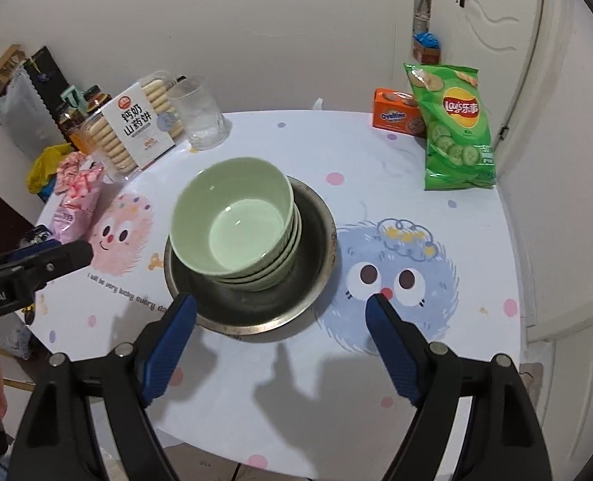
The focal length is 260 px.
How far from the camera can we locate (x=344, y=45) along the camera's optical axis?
28.15 inches

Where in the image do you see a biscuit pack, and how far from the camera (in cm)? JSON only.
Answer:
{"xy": [137, 128], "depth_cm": 35.4}

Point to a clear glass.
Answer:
(201, 112)

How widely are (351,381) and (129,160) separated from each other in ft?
1.596

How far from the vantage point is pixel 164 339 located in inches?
3.08

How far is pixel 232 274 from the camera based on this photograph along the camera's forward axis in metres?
0.189

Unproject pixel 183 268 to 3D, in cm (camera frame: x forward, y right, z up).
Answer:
(25.9, -12.3, -3.2)

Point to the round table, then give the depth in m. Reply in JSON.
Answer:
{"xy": [290, 405], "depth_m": 0.220}

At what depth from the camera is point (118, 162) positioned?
0.372 metres

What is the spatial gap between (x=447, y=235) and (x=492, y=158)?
0.452 feet

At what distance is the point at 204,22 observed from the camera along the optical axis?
0.657 meters

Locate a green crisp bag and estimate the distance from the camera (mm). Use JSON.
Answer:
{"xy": [455, 126], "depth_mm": 265}

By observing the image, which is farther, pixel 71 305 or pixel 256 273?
pixel 71 305

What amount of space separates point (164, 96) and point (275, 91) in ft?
2.305

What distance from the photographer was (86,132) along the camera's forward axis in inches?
12.11

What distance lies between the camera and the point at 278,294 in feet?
0.895

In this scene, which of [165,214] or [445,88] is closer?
[445,88]

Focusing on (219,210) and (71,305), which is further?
(71,305)

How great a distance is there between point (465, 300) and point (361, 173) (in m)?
0.218

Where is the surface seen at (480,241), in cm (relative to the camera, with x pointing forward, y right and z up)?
(27.3, 24.4, -0.5)

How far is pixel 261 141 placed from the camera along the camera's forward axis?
0.396m
